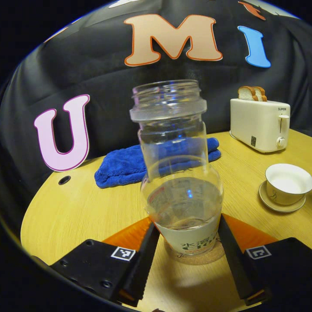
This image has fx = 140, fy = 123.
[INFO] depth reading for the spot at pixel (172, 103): 6.1 centimeters
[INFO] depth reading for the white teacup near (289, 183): 13.8 centimeters
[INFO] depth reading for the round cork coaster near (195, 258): 11.5 centimeters
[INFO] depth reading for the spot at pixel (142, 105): 6.5 centimeters
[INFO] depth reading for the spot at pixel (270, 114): 23.2 centimeters
